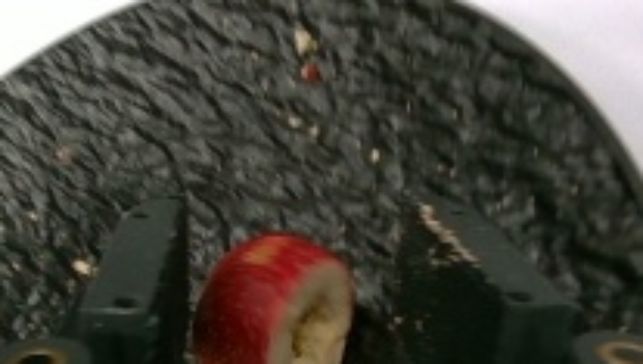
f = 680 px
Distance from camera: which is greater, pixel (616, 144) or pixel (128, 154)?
Out of pixel (616, 144) and pixel (128, 154), the one further from the camera is pixel (128, 154).
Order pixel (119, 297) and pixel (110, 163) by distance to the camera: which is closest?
For pixel (119, 297) versus pixel (110, 163), closer to the camera is pixel (119, 297).
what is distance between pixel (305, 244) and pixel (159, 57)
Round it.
The distance from pixel (305, 244) to pixel (159, 57) is 10cm.
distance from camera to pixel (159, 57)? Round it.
The photo places pixel (159, 57) at a depth of 18cm.
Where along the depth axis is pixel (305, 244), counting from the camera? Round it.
The distance from the camera to pixel (305, 244) is 10cm.
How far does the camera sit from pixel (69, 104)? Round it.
The distance from the camera to pixel (69, 104) is 19cm.
